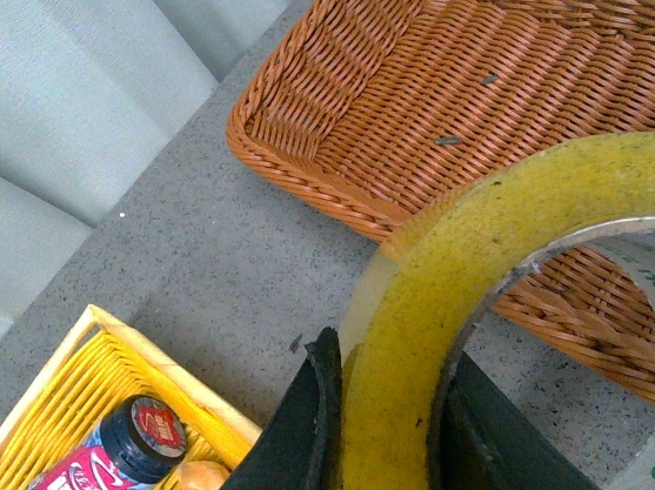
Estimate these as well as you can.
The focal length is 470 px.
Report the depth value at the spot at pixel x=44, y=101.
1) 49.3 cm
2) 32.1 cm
2) 32.1 cm
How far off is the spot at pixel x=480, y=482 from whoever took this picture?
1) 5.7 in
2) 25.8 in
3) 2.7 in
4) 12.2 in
3) 2.7 in
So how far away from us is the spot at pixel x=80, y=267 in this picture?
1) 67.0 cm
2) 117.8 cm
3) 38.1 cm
3) 38.1 cm
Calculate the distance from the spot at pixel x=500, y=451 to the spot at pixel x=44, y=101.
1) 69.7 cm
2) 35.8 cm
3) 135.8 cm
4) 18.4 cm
2) 35.8 cm
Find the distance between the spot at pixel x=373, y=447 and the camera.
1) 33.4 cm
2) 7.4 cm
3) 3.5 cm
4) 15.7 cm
2) 7.4 cm
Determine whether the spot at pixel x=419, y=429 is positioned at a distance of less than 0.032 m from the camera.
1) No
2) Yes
1) No
